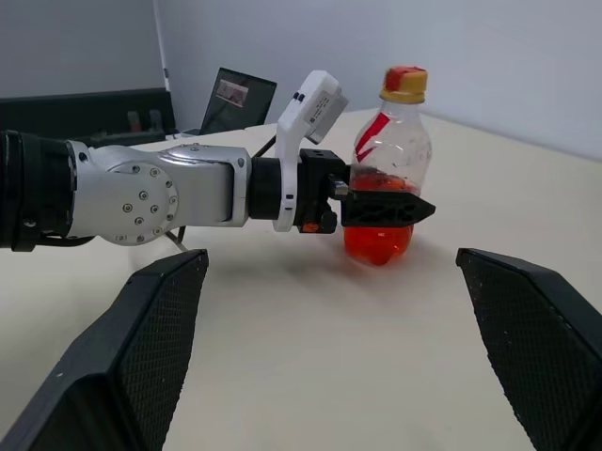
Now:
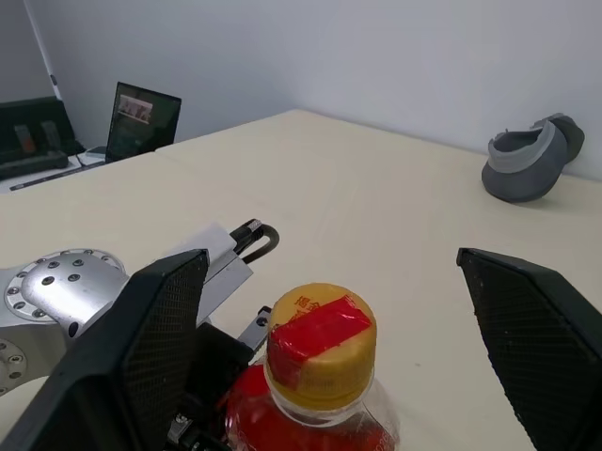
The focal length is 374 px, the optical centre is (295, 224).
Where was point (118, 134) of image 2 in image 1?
[212, 117]
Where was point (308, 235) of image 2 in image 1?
hidden
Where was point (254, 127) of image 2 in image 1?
[345, 117]
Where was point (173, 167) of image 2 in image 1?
[259, 143]
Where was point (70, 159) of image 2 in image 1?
[167, 137]
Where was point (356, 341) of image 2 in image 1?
moved
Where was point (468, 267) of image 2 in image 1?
on the gripper
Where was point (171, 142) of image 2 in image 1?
[261, 125]
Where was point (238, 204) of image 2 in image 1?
hidden
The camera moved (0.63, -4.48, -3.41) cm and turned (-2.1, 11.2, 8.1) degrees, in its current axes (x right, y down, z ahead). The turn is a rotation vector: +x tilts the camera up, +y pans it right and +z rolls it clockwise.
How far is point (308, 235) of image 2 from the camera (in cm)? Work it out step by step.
Match in image 1: hidden, so can't triangulate
Depth ≈ 45.2 cm
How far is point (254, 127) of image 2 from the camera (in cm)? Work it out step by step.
Match in image 1: (345, 117)
Lens distortion: small
With the camera's turn undone = (345, 117) rotated by (2.1, -11.2, -8.1) degrees = (255, 101)
Disparity in y = 101 − 127 = -26 px
Pixels from centre = 101 − 224 = -123 px
Depth = (focal length × move down − pixels from centre × move ahead) ÷ disparity = (374 × (-4.48) − (-123) × (-3.41)) ÷ (-26) = (-1675.52 − 419.43) ÷ (-26) = -2094.95 ÷ (-26) = 80.6 cm
